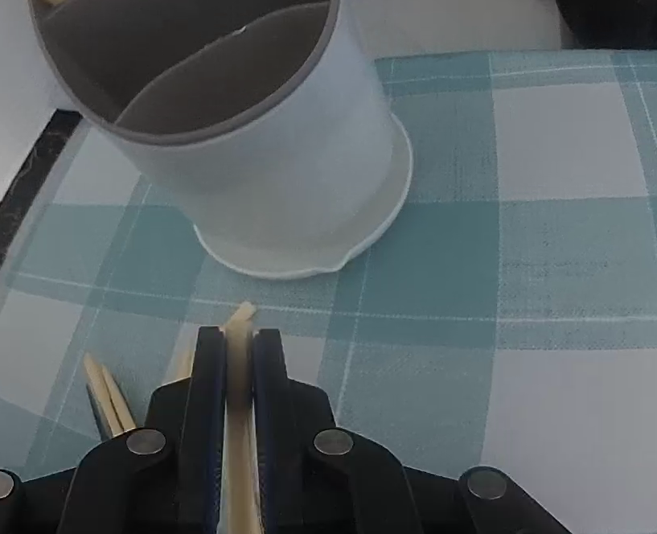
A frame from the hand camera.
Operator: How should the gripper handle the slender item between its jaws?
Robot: Hold it gently but securely
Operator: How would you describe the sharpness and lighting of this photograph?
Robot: The image is slightly soft, with dim, muted lighting.
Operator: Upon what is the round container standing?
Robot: A checked cloth
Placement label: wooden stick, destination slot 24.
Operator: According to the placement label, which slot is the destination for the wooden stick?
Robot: Slot 24
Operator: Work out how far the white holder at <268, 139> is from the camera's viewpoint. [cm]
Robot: 14.8 cm
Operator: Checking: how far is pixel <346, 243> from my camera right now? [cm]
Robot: 20.6 cm
